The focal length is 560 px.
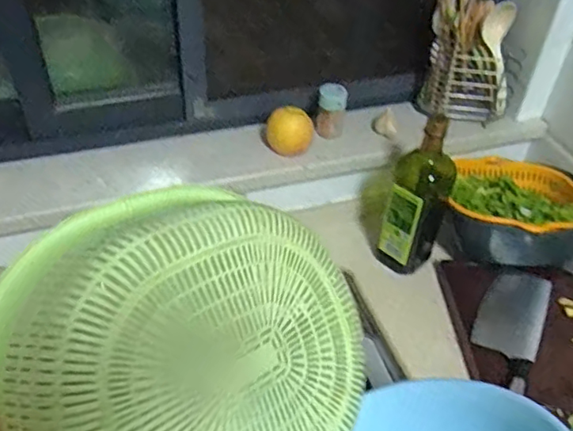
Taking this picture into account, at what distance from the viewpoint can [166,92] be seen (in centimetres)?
87.9

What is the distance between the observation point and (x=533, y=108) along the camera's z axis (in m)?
0.986

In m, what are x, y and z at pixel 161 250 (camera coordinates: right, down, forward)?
(-0.085, 0.024, 0.377)

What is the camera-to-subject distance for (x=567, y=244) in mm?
865

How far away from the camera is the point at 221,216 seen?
16.24 inches

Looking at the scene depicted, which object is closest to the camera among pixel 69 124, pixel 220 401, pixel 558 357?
pixel 220 401

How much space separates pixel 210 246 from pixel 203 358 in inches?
3.06

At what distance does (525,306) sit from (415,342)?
0.699 feet

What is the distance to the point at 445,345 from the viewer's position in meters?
0.822

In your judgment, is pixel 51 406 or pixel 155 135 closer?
pixel 51 406

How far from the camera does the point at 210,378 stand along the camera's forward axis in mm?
377

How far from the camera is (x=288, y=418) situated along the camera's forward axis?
16.21 inches

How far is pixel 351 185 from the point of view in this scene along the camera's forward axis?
0.997m

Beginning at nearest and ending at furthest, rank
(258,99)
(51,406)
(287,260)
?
1. (51,406)
2. (287,260)
3. (258,99)

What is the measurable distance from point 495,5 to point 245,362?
0.770 metres

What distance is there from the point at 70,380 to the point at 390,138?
0.716m

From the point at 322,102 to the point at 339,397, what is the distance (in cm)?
55.3

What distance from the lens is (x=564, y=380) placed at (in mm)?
748

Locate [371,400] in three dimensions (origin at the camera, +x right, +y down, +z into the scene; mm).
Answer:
(93, 202, 608)

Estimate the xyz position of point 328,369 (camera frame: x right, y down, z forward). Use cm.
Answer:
(3.3, 12.3, 44.4)

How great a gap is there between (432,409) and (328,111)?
1.612ft

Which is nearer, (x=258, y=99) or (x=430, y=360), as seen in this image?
(x=430, y=360)

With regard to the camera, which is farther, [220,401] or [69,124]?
[69,124]
